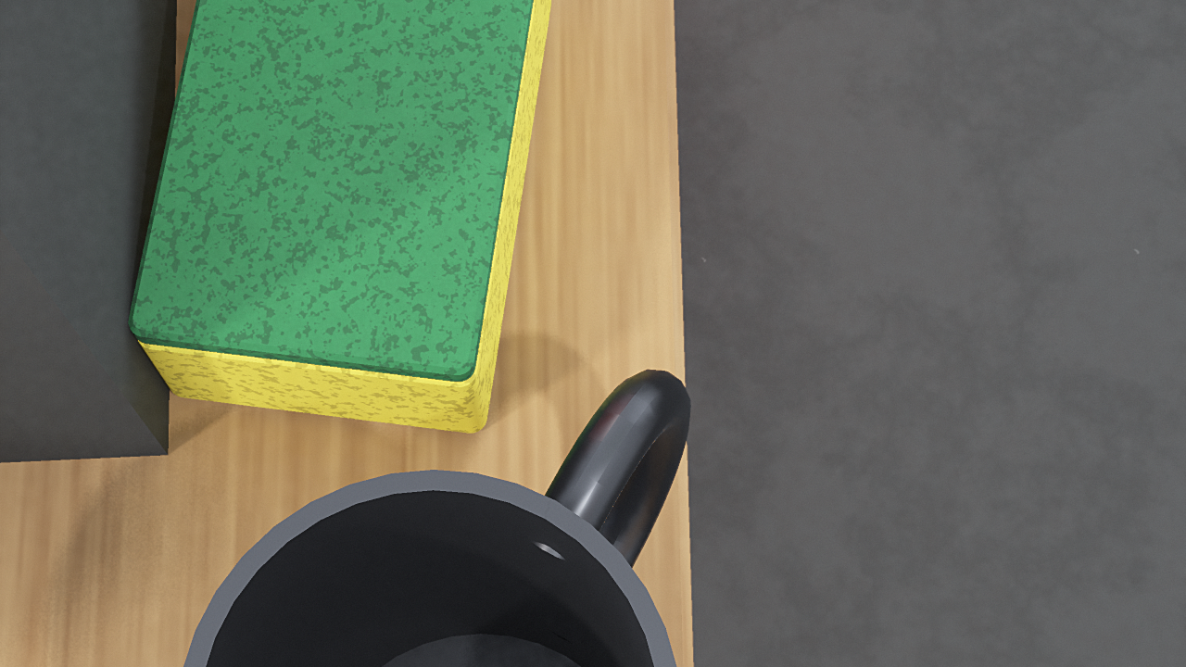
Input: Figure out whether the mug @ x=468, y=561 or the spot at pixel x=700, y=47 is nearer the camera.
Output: The mug @ x=468, y=561.
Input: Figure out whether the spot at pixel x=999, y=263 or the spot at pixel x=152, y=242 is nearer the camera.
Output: The spot at pixel x=152, y=242.
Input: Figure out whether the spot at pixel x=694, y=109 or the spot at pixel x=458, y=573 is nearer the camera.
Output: The spot at pixel x=458, y=573.
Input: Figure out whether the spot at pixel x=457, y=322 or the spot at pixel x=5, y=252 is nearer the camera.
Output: The spot at pixel x=5, y=252.
